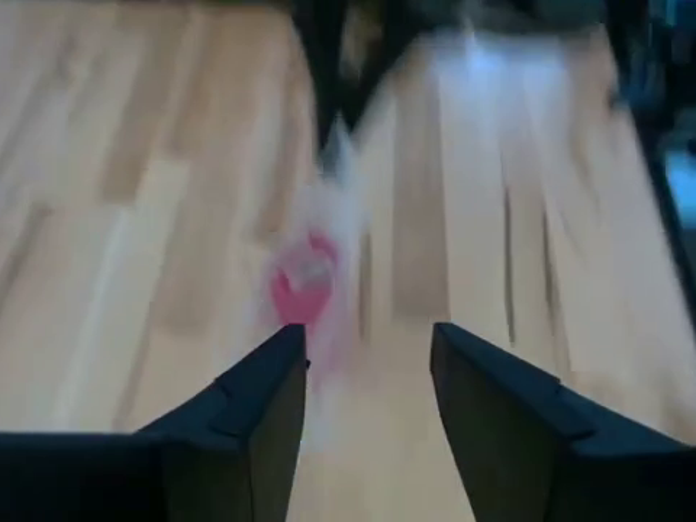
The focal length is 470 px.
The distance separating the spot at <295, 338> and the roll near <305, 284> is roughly 26.9 centimetres.
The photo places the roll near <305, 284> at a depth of 36.3 centimetres.
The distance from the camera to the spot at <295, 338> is 9.5 centimetres.
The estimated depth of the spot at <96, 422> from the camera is 30.2 centimetres.
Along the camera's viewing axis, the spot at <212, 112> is 44.0 centimetres out.
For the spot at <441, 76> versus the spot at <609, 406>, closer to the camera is the spot at <609, 406>.
